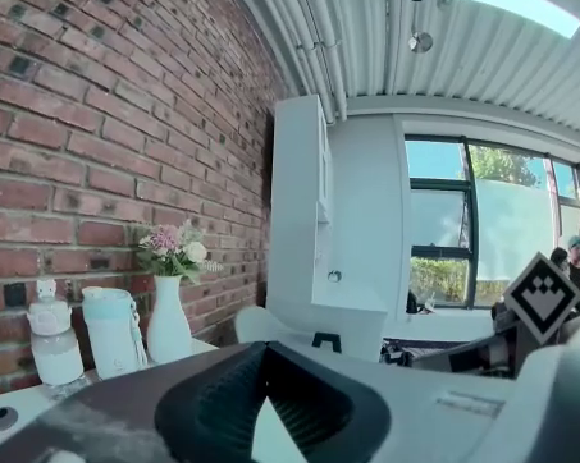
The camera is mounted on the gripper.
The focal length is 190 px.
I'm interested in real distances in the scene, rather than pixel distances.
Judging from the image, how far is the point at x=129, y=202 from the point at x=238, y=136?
60.2 centimeters
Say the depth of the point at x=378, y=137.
209.8 centimeters
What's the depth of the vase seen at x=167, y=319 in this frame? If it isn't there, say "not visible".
32.9 centimeters
